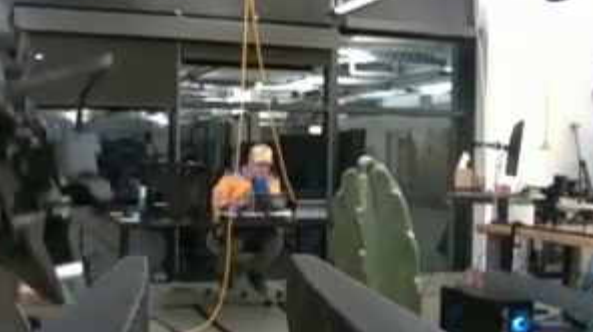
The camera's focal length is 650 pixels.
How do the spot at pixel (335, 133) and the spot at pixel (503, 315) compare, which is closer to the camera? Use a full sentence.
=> Of the spot at pixel (335, 133) and the spot at pixel (503, 315), the camera is closer to the spot at pixel (503, 315).
